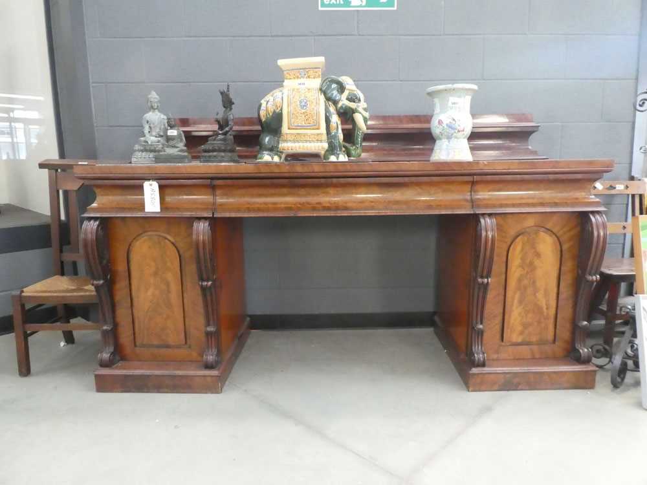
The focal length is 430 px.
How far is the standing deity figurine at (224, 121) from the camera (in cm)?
197.9
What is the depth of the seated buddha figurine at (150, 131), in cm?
195.3
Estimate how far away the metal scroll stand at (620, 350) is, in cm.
191.4
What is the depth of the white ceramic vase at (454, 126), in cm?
193.5
